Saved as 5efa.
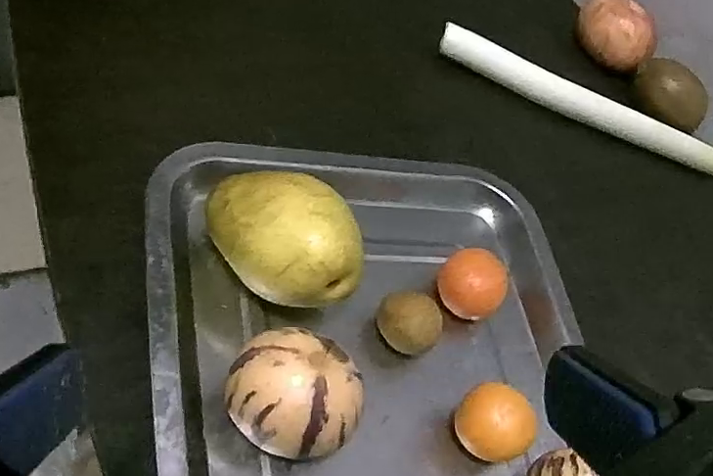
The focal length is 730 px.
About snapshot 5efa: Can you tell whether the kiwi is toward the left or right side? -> Right
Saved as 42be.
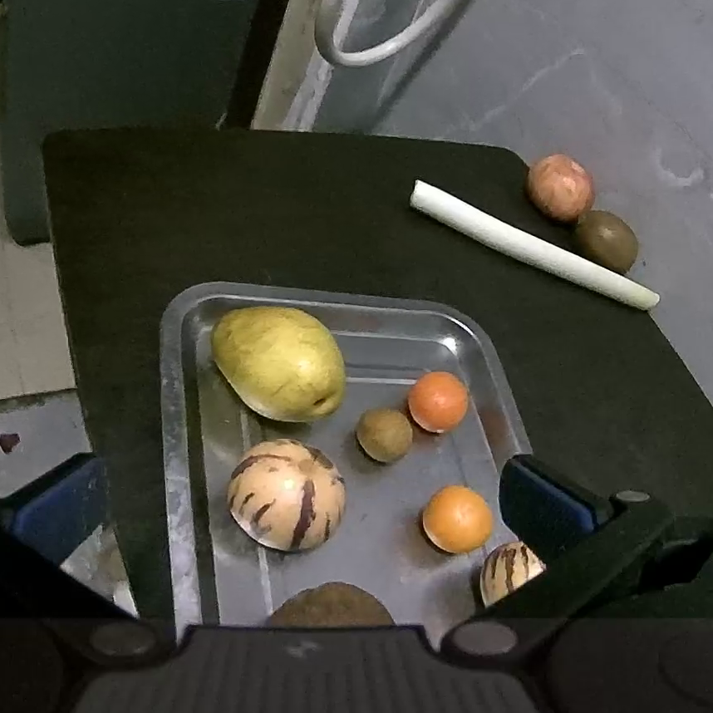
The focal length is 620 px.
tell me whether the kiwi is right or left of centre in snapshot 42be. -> Right
